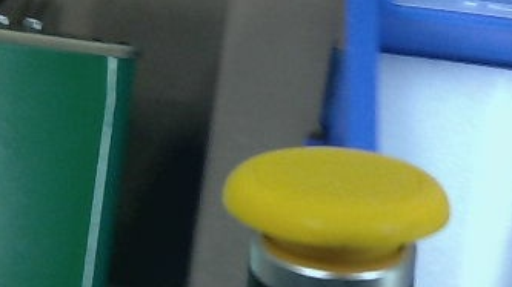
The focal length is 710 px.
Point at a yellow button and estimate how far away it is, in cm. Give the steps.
Position in the image: (346, 203)
Endpoints: (225, 204), (448, 204)
Size in the image = 448 - 225 = 223 px
Actual size ≈ 4.3 cm
Distance from the camera = focal length * actual size / size in the image = 710 * 4.3 / 223 = 13.7 cm
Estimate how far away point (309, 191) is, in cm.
13.4
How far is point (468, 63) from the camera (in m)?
0.369
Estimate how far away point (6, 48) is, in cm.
29.9
